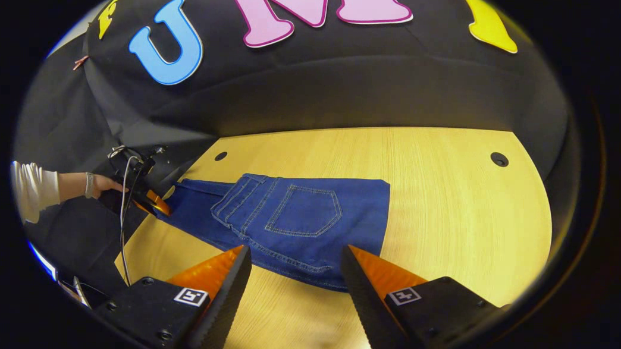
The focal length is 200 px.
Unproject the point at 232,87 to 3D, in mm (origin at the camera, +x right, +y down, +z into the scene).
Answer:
(-214, -280, 452)

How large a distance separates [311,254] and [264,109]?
1.501ft

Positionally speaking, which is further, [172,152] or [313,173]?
[172,152]

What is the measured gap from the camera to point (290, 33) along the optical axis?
11.51 inches

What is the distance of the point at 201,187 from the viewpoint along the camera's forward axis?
0.52 m

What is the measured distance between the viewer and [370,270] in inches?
4.18

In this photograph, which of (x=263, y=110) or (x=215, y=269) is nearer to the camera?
(x=215, y=269)

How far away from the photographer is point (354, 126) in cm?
51.1

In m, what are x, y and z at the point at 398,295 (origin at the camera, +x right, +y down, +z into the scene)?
(0.047, 0.068, 0.070)

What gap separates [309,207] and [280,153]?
0.814ft

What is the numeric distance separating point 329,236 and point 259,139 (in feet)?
1.54

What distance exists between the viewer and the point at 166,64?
0.37 m

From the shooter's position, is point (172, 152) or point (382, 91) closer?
point (382, 91)

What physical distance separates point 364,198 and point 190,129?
2.357 ft

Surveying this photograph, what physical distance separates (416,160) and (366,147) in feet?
0.42

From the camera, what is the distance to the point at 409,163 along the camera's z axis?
0.37 m

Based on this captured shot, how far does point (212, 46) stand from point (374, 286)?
0.58 m

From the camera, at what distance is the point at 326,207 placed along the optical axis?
1.082 feet

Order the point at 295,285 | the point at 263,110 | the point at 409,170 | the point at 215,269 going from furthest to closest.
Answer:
1. the point at 263,110
2. the point at 409,170
3. the point at 295,285
4. the point at 215,269

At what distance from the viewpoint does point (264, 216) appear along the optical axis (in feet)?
1.15

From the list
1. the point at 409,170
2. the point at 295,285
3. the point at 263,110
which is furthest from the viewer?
the point at 263,110

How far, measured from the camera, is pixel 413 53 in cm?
26.9

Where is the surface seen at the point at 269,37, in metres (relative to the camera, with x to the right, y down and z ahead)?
(-0.077, -0.339, 0.305)
